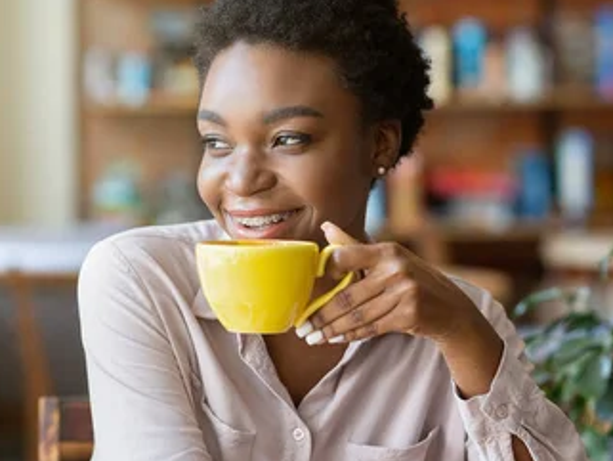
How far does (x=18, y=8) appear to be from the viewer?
244 inches

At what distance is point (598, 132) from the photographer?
6339mm

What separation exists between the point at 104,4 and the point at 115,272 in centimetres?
471

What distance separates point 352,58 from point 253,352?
1.01ft

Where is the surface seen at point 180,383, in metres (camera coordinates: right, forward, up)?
(-0.12, 1.62, -0.15)

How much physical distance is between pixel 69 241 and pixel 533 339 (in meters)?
3.29

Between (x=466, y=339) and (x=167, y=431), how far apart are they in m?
0.30

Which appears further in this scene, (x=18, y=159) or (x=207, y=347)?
(x=18, y=159)

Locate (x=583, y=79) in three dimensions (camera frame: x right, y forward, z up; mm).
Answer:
(1024, 6200, 558)

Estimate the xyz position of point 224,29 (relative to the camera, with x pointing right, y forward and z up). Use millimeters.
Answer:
(-81, 1655, 198)

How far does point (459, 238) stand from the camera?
242 inches

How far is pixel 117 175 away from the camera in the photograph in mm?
6202

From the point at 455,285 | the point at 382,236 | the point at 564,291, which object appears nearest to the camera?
the point at 455,285

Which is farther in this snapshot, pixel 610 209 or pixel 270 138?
pixel 610 209

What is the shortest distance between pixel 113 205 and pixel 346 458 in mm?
4570

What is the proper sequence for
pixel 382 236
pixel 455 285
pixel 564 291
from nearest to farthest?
pixel 455 285
pixel 564 291
pixel 382 236

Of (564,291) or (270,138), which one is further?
(564,291)

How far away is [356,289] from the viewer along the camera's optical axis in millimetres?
1392

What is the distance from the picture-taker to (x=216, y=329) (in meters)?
1.68

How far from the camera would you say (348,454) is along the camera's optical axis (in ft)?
5.43

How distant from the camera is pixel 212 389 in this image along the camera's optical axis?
5.39ft

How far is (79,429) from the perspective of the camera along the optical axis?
1.82 m

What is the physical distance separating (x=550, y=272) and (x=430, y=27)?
1005 mm
